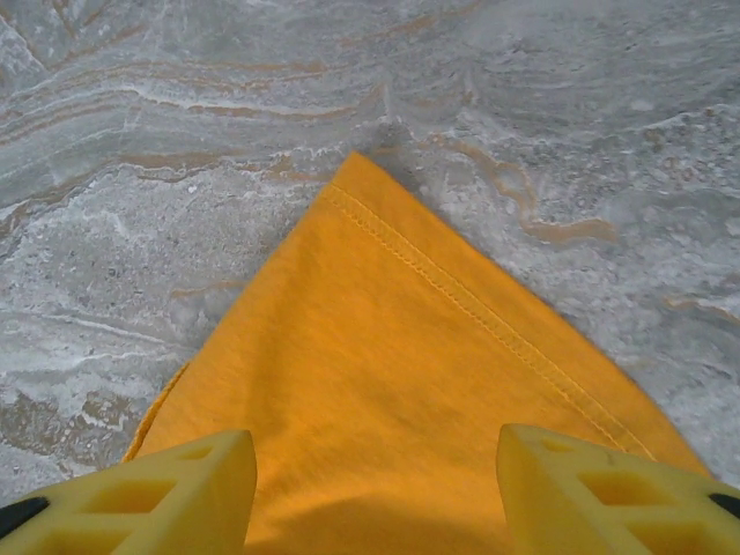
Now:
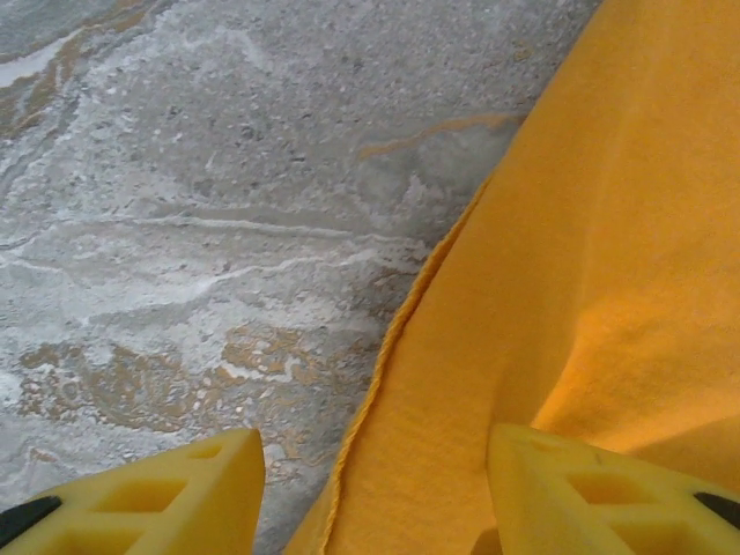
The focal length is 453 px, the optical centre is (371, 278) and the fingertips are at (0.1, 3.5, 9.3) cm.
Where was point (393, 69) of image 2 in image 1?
[194, 248]
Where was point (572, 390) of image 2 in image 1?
[281, 461]
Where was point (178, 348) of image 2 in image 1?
[57, 399]
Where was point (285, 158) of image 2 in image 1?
[131, 291]
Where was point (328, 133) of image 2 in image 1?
[156, 279]
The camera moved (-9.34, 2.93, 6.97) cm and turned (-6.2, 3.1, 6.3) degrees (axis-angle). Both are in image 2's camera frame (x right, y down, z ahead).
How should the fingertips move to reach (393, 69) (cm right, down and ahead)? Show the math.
In image 1: (194, 248)
Lens distortion: small
Corrected for the turn = (194, 248) rotated by (6.2, -3.1, -6.3) degrees = (158, 219)
Disparity in x = 158 - 393 = -235 px
Pixels from centre = 158 - 371 = -213 px
Depth = (focal length * move right - pixels from centre * move ahead) / disparity = (453 * (-9.34) - (-213) * 6.97) / (-235) = (-4231.02 - (-1484.61)) / (-235) = -2746.41 / (-235) = 11.7 cm
Right of the camera = (x - centre x) * depth / focal length = (393 - 371) * 11.7 / 453 = 0.6 cm
Down from the camera = (y - centre y) * depth / focal length = (69 - 278) * 11.7 / 453 = -5.4 cm
From the fingertips = (right, down, depth) - fingertips = (0.6, -5.4, 11.7) - (0.1, 3.5, 9.3) = (0.5, -8.9, 2.4) cm
Between the fingers? no
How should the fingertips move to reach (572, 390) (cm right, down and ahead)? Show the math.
In image 1: (281, 461)
Lens distortion: small
Corrected for the turn = (281, 461) rotated by (6.2, -3.1, -6.3) degrees = (277, 418)
Disparity in x = 277 - 572 = -295 px
Pixels from centre = 277 - 371 = -94 px
Depth = (focal length * move right - pixels from centre * move ahead) / disparity = (453 * (-9.34) - (-94) * 6.97) / (-295) = (-4231.02 - (-655.18)) / (-295) = -3575.84 / (-295) = 12.1 cm
Right of the camera = (x - centre x) * depth / focal length = (572 - 371) * 12.1 / 453 = 5.4 cm
Down from the camera = (y - centre y) * depth / focal length = (390 - 278) * 12.1 / 453 = 3.0 cm
From the fingertips = (right, down, depth) - fingertips = (5.4, 3.0, 12.1) - (0.1, 3.5, 9.3) = (5.3, -0.5, 2.8) cm
Between the fingers? no
